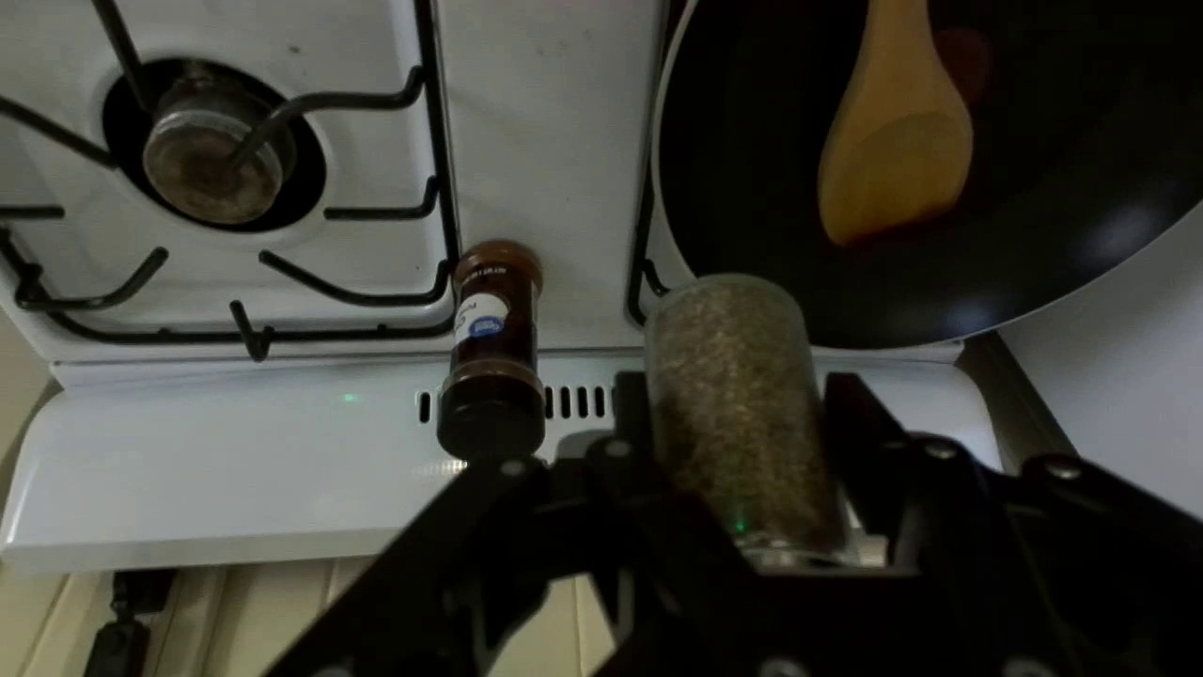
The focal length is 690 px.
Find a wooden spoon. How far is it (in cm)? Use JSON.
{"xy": [898, 168], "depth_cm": 31.6}
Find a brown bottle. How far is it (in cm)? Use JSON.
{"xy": [495, 349], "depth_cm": 33.1}
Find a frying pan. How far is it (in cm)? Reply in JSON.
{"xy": [1053, 215], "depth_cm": 33.2}
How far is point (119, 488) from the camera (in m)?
0.387
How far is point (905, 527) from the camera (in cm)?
11.3
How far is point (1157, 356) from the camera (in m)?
0.420
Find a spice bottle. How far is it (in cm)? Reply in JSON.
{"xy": [739, 367], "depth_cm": 15.5}
